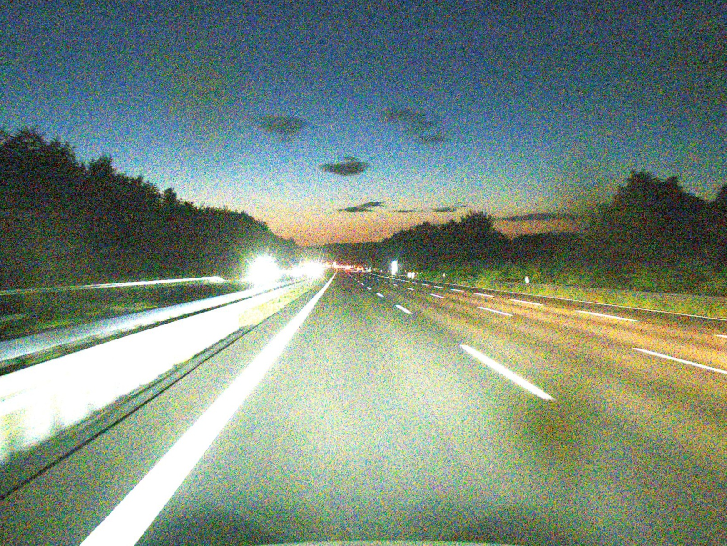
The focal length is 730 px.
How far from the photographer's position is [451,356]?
13555mm

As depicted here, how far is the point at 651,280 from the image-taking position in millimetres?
41803

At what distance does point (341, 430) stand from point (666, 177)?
5373 centimetres

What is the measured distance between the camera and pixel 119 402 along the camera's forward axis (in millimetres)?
8853

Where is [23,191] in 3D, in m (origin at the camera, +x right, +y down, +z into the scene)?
(-30.68, -6.99, 65.88)

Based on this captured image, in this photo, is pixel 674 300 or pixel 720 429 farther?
pixel 674 300

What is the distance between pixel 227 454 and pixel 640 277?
39.8 metres

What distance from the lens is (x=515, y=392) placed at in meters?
9.61

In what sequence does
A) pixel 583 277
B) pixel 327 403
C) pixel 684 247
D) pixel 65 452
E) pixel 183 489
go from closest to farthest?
pixel 183 489 < pixel 65 452 < pixel 327 403 < pixel 684 247 < pixel 583 277

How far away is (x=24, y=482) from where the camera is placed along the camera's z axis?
547 cm

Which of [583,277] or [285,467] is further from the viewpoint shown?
[583,277]

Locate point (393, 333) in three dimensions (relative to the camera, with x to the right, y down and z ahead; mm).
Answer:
(745, 1439, 18240)

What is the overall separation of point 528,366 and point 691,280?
31021 millimetres

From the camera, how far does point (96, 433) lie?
23.4 ft

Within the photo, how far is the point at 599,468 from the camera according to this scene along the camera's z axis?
5.91m

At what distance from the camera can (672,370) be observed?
39.7 feet

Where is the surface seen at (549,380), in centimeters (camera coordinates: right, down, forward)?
(258, 143, 1023)

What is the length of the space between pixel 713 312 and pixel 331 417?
26.3m

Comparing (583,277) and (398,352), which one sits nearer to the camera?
(398,352)

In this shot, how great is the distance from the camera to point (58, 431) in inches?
293

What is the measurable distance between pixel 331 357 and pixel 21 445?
22.8 feet

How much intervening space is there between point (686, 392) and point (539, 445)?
4168 mm

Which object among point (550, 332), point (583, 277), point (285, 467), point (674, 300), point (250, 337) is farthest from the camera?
point (583, 277)
